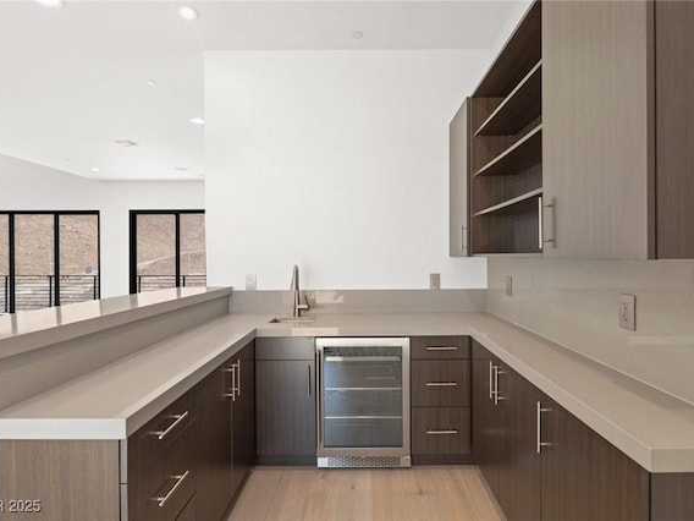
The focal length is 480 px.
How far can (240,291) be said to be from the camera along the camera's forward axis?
3363 mm

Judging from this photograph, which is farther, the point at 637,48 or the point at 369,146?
the point at 369,146

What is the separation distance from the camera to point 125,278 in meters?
7.95

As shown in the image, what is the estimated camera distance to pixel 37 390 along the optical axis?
1451 millimetres

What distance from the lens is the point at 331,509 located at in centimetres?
233

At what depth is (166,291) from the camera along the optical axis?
295cm

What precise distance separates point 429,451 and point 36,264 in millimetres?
7699

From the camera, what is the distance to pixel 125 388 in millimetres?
1502

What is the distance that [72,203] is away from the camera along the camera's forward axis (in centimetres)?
793

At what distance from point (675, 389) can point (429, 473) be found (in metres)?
1.64

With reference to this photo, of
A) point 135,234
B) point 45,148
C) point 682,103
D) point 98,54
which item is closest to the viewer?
point 682,103

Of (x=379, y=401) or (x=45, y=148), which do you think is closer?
(x=379, y=401)

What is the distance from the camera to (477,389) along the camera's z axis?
8.34 feet

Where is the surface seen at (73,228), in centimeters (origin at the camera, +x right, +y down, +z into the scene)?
(-447, -53, 801)

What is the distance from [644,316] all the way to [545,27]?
1020 millimetres

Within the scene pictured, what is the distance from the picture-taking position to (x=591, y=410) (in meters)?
1.23

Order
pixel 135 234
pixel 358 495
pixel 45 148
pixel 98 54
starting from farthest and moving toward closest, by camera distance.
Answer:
pixel 135 234 → pixel 45 148 → pixel 98 54 → pixel 358 495

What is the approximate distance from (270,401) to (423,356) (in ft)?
2.94

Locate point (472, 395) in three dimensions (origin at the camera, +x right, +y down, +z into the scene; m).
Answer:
(0.70, 0.75, 2.65)

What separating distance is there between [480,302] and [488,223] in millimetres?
735

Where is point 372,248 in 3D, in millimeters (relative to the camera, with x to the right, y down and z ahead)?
(177, -81, 3355)

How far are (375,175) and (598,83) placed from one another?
84.5 inches

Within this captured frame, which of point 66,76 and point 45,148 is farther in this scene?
point 45,148
